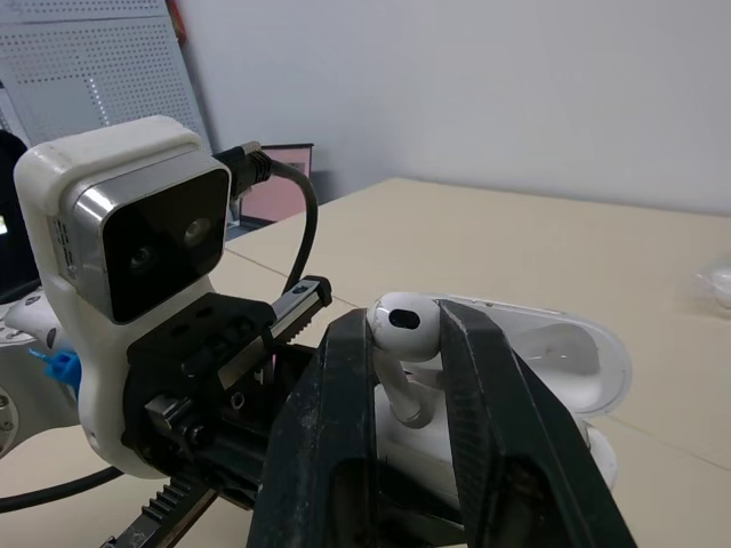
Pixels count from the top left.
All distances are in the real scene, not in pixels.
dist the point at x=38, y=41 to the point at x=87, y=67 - 10.2 centimetres
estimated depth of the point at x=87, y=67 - 109.8 centimetres
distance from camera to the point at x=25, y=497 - 18.8 centimetres
